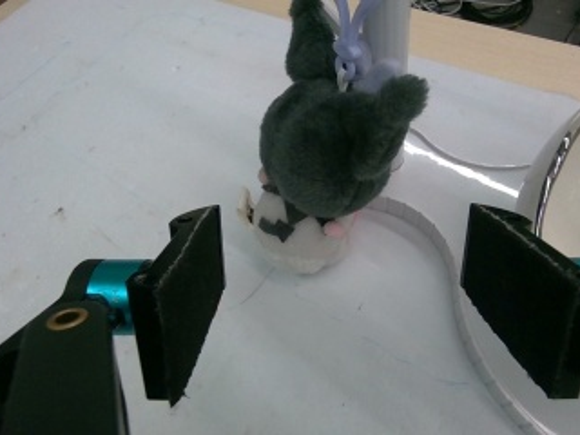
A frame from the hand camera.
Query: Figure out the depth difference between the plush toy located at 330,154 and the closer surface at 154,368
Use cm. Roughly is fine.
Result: 8
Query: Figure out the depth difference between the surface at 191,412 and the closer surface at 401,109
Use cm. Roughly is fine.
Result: 8
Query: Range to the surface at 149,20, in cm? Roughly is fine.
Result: 40
